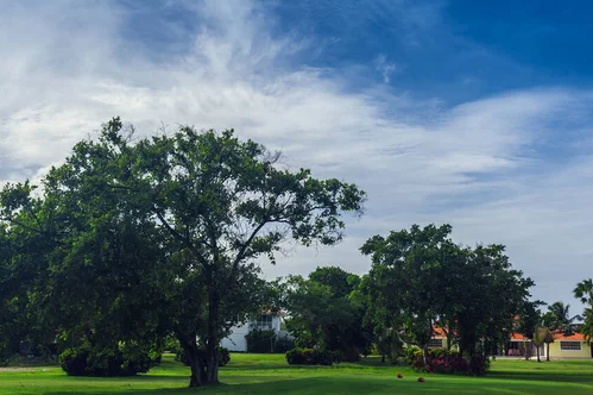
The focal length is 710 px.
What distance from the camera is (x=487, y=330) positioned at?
1747 inches

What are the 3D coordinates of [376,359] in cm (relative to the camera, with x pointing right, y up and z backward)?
(844, -1720, -7500)

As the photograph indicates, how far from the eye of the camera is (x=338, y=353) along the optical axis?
226ft

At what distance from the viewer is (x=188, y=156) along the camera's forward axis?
107ft

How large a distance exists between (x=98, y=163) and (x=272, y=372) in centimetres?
2232

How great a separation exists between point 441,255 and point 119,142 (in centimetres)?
2163

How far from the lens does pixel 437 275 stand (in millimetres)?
44232

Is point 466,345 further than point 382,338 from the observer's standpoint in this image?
No

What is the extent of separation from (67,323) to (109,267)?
12.2 feet

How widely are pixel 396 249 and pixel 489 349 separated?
29.1 feet

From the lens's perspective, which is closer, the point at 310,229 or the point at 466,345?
the point at 310,229

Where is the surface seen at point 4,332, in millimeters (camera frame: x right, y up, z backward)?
(-12933, -5968, -31302)

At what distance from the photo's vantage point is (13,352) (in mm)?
33042

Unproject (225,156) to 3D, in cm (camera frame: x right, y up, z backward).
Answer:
(-324, 186, -3215)

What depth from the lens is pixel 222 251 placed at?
109 ft

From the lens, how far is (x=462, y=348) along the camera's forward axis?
46.0 meters

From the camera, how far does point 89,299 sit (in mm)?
30119

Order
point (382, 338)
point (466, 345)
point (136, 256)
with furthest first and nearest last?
1. point (382, 338)
2. point (466, 345)
3. point (136, 256)

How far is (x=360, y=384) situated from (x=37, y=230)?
1575cm

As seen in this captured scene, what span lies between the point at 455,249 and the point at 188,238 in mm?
19933

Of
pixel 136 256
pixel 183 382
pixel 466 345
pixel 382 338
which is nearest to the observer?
pixel 136 256

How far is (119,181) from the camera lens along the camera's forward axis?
31.4 metres

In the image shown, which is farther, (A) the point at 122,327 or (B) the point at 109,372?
(B) the point at 109,372
